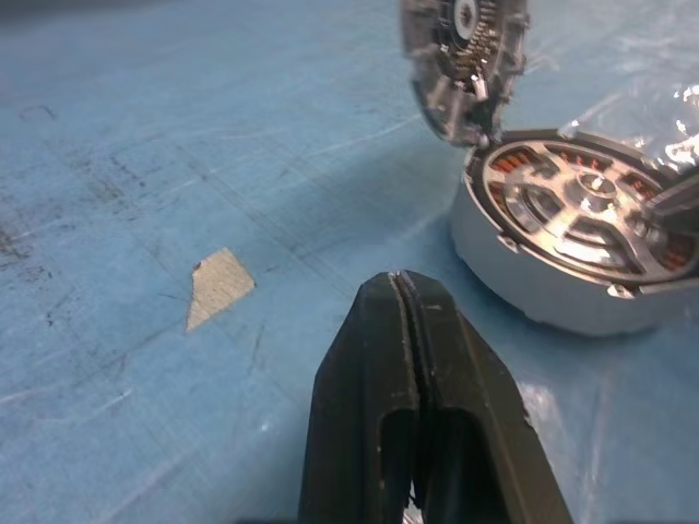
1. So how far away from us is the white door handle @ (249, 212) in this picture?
I don't see a white door handle.
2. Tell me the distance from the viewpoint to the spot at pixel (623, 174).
17.7 centimeters
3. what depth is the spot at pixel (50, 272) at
15.5 centimeters
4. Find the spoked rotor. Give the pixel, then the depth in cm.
(583, 213), 15.5 centimeters
